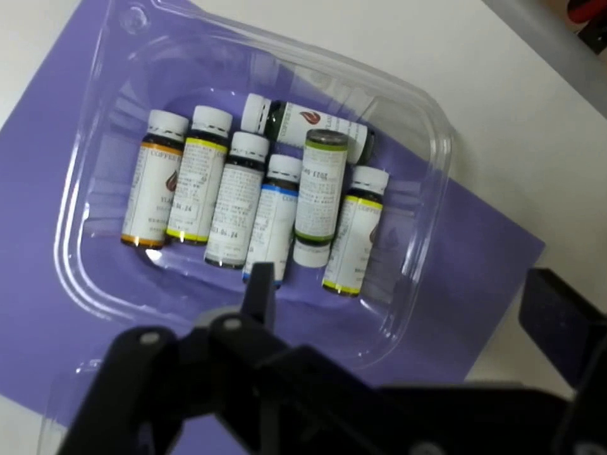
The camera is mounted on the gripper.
Q1. Tell me how far into the scene the crosswise bottle sits, measured from the camera.
A1. 27.0 cm

Q2. From the viewpoint of this shot, is the green-banded bottle under 60 cm away? Return a boolean.
A2. true

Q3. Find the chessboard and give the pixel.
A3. not in the image

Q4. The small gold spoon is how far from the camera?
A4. small gold spoon not visible

